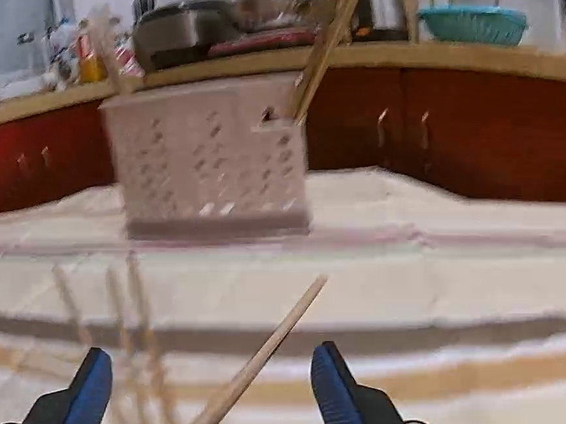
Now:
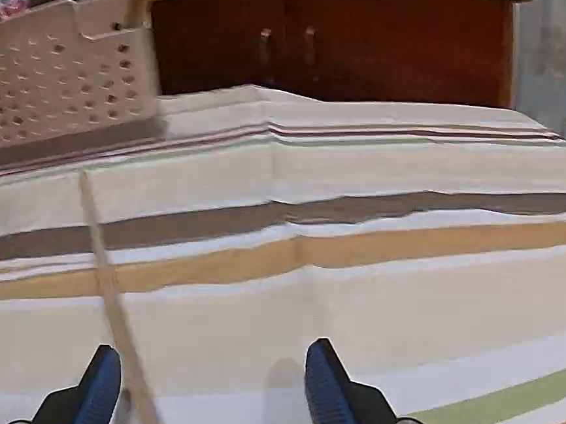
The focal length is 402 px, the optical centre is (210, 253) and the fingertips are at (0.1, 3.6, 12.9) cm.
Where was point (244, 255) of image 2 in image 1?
[423, 378]
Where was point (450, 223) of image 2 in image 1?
out of view
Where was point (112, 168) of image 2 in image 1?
[270, 264]
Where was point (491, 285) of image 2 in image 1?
out of view
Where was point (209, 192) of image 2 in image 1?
[374, 305]
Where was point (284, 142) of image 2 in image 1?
[432, 251]
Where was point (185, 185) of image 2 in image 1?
[350, 295]
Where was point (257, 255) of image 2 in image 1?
[434, 378]
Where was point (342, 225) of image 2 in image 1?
[497, 350]
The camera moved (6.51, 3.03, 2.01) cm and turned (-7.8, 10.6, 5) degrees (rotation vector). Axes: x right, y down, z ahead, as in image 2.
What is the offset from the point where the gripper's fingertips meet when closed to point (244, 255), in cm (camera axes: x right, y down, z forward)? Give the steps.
In image 1: (423, 378)
Lens distortion: too large to triangulate
Depth by eye: about 19.1 cm
Right of the camera = (x - centre x) * depth / focal length = (244 - 210) * 19.1 / 402 = 1.6 cm
Down from the camera = (y - centre y) * depth / focal length = (255 - 253) * 19.1 / 402 = 0.1 cm
Offset = (right, down, depth) - fingertips = (1.6, 0.1, 19.1) - (0.1, 3.6, 12.9) = (1.5, -3.5, 6.2) cm
Between the fingers? no
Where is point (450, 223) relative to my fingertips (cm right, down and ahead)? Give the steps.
In image 1: out of view, so can't triangulate
Depth by eye: about 19.0 cm
Right of the camera: about 13.1 cm
Down from the camera: about -1.7 cm
Offset = (right, down, depth) - fingertips = (13.1, -1.7, 19.0) - (0.1, 3.6, 12.9) = (13.0, -5.3, 6.1) cm
Between the fingers? no
